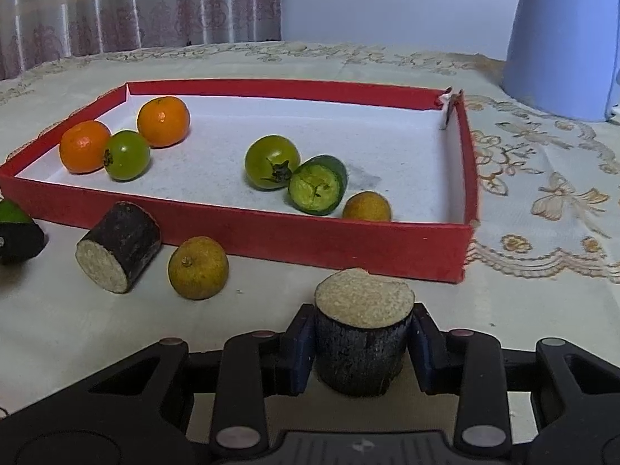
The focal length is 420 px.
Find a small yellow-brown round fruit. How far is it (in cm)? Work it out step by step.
Location: (198, 267)
Edges: (198, 236), (198, 300)
Apparent size = 300 - 236 = 64 px
Physical size ≈ 2.9 cm
Depth = focal length · physical size / apparent size = 420 · 2.9 / 64 = 19.0 cm
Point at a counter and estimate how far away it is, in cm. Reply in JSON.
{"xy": [590, 290], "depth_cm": 19.8}
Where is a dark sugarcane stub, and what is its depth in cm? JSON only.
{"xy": [363, 343], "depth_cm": 11.9}
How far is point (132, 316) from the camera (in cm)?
17.0
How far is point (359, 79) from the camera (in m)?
0.474
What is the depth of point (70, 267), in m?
0.191
